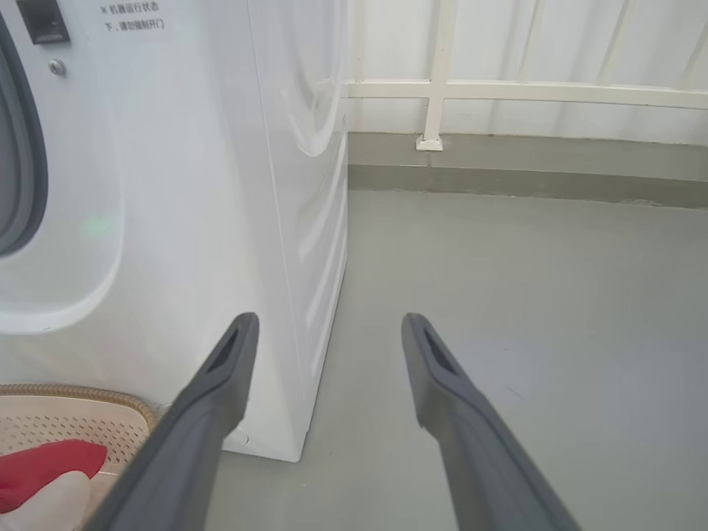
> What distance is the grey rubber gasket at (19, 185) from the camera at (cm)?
21.3 centimetres
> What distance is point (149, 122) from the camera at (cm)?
16.4 centimetres
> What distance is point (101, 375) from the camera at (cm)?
32.8 centimetres
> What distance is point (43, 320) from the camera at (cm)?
29.5 centimetres
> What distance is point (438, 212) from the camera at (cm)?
81.7 centimetres
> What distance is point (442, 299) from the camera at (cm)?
61.5 centimetres
